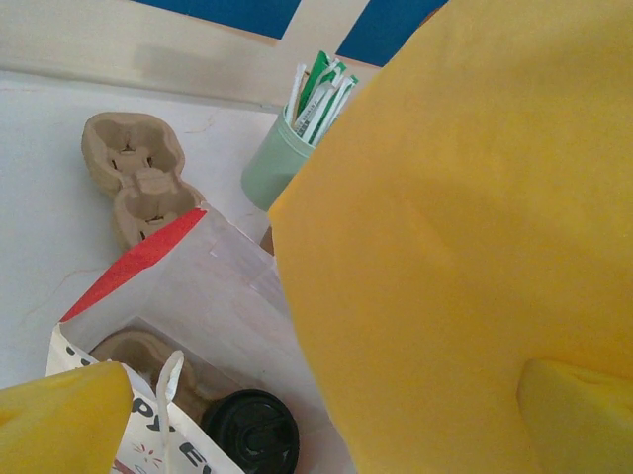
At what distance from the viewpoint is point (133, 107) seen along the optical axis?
0.60m

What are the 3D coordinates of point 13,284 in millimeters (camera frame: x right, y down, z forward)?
(-315, 50, 399)

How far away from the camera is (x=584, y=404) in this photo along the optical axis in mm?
72

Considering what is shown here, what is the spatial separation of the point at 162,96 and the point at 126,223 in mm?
331

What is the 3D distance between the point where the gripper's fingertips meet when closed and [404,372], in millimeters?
30

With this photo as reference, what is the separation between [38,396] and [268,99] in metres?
0.78

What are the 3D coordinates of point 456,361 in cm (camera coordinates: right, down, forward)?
(3.7, 3.4, 10.3)

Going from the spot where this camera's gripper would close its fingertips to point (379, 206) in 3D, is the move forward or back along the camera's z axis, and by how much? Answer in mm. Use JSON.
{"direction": "forward", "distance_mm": 21}

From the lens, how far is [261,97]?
0.78 metres

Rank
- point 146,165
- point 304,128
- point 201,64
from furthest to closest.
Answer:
1. point 201,64
2. point 304,128
3. point 146,165

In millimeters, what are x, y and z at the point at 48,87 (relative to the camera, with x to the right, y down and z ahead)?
(-377, -210, 541)

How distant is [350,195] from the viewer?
0.12 meters

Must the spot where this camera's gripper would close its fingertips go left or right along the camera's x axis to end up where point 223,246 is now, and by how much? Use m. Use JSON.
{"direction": "left", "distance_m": 0.068}

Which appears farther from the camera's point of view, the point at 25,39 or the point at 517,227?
the point at 25,39

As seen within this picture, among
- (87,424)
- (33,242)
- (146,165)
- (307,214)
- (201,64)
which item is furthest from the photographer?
(201,64)

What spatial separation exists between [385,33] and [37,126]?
24.10 inches

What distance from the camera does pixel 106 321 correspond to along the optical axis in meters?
0.34

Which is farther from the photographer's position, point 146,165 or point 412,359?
point 146,165

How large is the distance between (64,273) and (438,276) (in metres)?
0.45

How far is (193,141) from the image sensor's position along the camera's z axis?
62.5 centimetres

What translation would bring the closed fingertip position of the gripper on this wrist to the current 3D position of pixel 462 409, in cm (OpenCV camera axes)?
(3.7, 1.1, 0.9)

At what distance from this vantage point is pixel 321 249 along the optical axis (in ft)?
0.41

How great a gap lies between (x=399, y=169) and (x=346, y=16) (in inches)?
26.94

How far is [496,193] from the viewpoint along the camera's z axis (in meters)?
0.09

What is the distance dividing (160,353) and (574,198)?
0.41 meters

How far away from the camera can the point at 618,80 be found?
0.08 m

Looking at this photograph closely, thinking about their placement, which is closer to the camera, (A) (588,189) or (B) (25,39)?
(A) (588,189)
